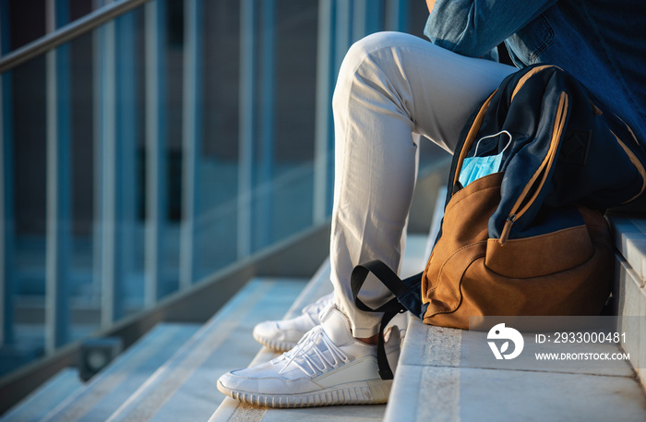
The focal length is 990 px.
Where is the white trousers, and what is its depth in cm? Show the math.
Position in the image: (388, 149)
Opposite edges: (352, 331), (424, 41)
Span in the image = √((424 - 352)² + (331 - 41)²) = 299 px
Physical span ≈ 46.9 cm
Distance from the camera = focal length × physical span / span in the image = 990 × 46.9 / 299 = 155.3 cm
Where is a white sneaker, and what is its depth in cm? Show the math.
Position in the image: (317, 369)
Opposite edges: (220, 390), (399, 353)
Span in the image = √((399 - 220)² + (390 - 353)²) = 183 px
Physical span ≈ 29.0 cm
Distance from the camera = focal length × physical span / span in the image = 990 × 29.0 / 183 = 156.9 cm
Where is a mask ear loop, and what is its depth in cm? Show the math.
Position in the image: (493, 136)
Opposite edges: (475, 147), (510, 135)
Span in the image = √((510 - 475)² + (147 - 135)²) = 37 px
Physical span ≈ 5.6 cm
Distance from the camera = focal length × physical span / span in the image = 990 × 5.6 / 37 = 149.8 cm
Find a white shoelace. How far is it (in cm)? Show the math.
Position in the image: (313, 353)
Opposite edges: (274, 360), (340, 350)
Span in the image = √((340 - 274)² + (360 - 350)²) = 67 px
Physical span ≈ 10.7 cm
Distance from the camera = focal length × physical span / span in the image = 990 × 10.7 / 67 = 158.1 cm
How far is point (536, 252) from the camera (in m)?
1.384
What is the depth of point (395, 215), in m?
1.564
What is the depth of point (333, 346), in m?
1.576
